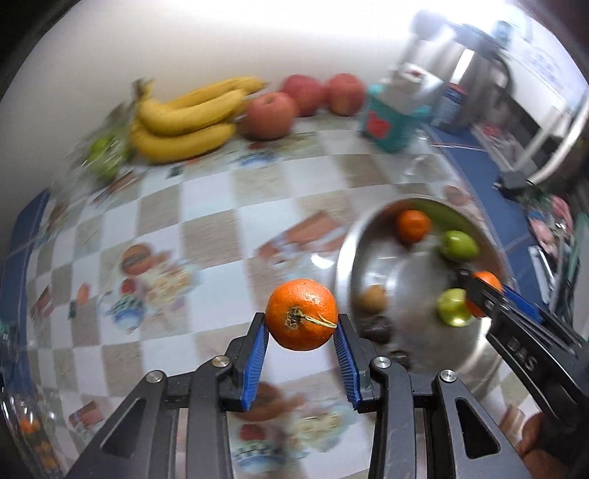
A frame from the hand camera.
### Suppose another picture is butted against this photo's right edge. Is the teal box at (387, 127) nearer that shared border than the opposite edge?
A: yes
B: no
A

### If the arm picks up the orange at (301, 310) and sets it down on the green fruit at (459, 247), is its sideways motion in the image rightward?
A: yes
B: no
A

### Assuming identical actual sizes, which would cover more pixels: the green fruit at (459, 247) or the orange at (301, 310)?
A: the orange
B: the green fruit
A

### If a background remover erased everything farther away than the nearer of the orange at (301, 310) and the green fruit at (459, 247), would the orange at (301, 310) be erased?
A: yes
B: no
B

